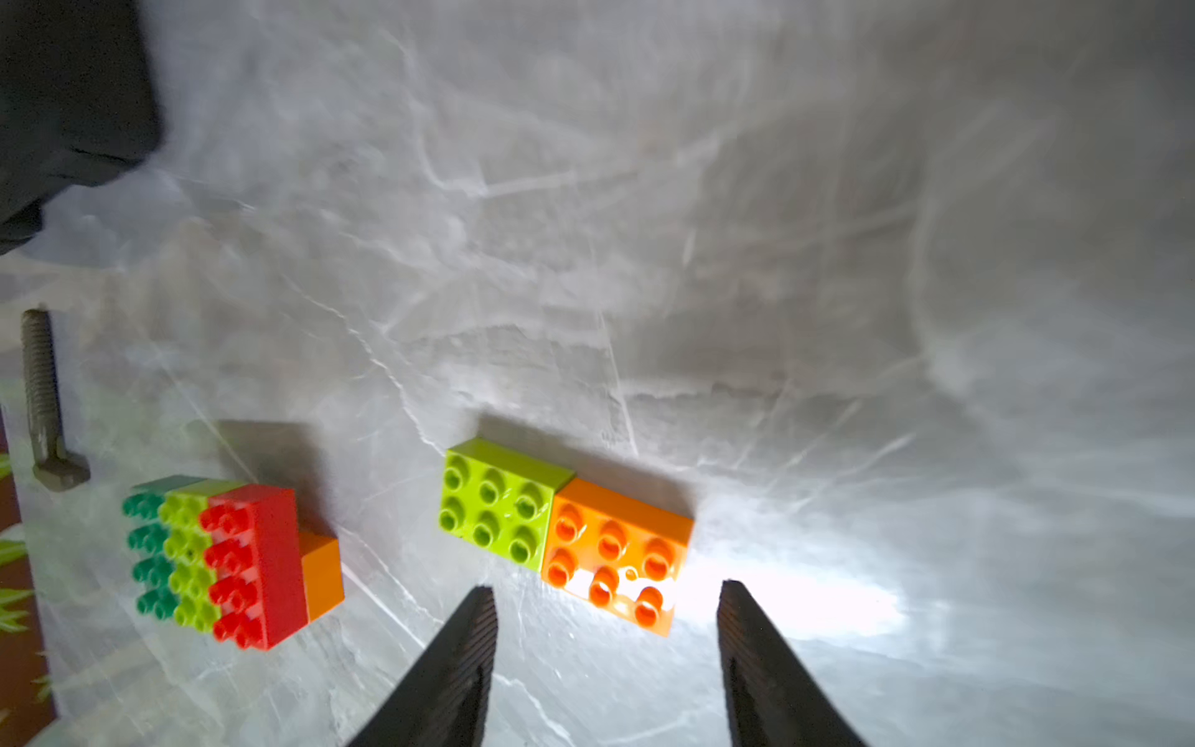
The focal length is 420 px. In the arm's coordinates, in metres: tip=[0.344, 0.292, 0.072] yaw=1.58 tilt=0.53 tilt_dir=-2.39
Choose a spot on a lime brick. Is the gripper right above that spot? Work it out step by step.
Lime brick: at (500, 486)
Spot straight below the gripper: (650, 521)
Gap right in the image ≈ -0.056 m
Gap up in the image ≈ 0.007 m
Image right, in the arm's axes = (cos(yaw), sin(yaw)) = (cos(1.58), sin(1.58)) = (-0.009, 1.000)
Image up, in the arm's axes = (-sin(yaw), cos(yaw)) = (-1.000, -0.009)
Move = gap right × image right + gap up × image up = -0.056 × (-0.009, 1.000) + 0.007 × (-1.000, -0.009) = (-0.006, -0.056) m
New position = tip + move = (0.344, 0.292) + (-0.006, -0.056) = (0.338, 0.236) m
Length of the move = √((-0.006)² + (-0.056)²) = 0.056 m
Lined up (within 0.02 m)? 0.056 ≥ 0.02, so no
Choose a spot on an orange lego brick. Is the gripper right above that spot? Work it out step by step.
Orange lego brick: at (616, 551)
Spot straight below the gripper: (650, 521)
Gap right in the image ≈ -0.011 m
Gap up in the image ≈ -0.010 m
Image right, in the arm's axes = (cos(yaw), sin(yaw)) = (cos(1.58), sin(1.58)) = (-0.009, 1.000)
Image up, in the arm's axes = (-sin(yaw), cos(yaw)) = (-1.000, -0.009)
Move = gap right × image right + gap up × image up = -0.011 × (-0.009, 1.000) + (-0.010) × (-1.000, -0.009) = (0.010, -0.011) m
New position = tip + move = (0.344, 0.292) + (0.010, -0.011) = (0.354, 0.281) m
Length of the move = √(0.010² + (-0.011)²) = 0.015 m
Lined up (within 0.02 m)? 0.015 < 0.02, so yes
